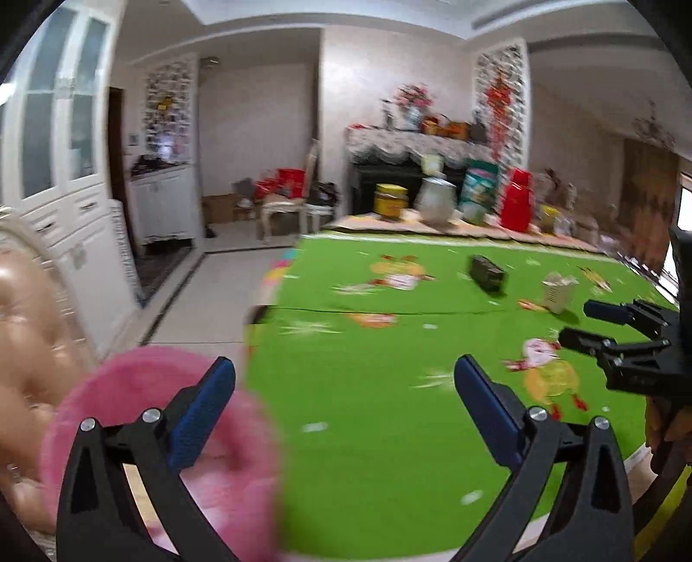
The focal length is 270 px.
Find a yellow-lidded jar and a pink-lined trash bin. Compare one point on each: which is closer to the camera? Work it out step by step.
Yellow-lidded jar: at (389, 199), depth ≈ 79.9 cm
Pink-lined trash bin: at (248, 461), depth ≈ 14.0 cm
Depths: 14.0 < 79.9
Closer: pink-lined trash bin
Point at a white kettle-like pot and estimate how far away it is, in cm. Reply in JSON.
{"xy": [437, 203], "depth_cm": 75.5}
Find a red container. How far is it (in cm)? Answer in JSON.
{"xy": [517, 203], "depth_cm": 80.2}
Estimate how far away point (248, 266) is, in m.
2.326
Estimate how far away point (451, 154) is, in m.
2.334
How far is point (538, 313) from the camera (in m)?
0.373
